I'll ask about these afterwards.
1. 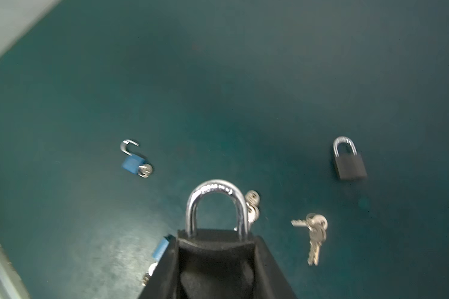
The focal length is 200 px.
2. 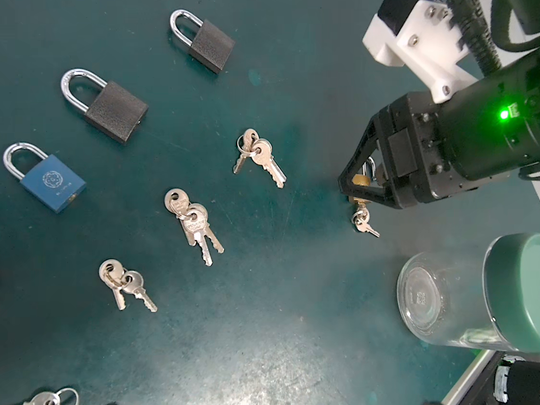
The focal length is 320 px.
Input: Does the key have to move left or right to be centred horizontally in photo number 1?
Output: Left.
